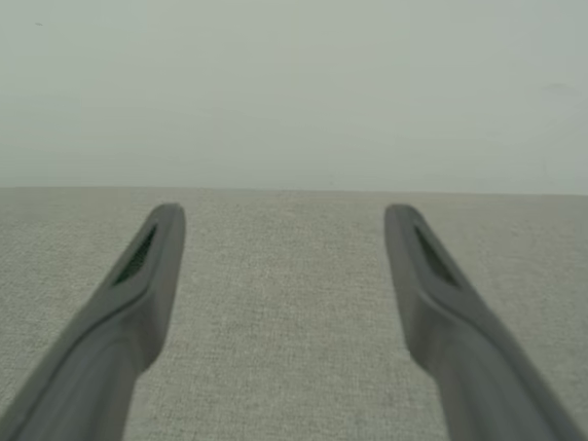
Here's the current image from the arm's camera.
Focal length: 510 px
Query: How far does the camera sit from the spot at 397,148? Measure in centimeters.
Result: 65.5 centimeters.
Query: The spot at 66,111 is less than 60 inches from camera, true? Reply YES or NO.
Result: YES.
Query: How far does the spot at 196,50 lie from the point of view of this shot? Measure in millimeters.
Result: 622 millimeters.
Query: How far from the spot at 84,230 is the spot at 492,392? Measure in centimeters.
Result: 42.0 centimeters.
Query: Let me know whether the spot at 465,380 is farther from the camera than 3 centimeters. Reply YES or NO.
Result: YES.
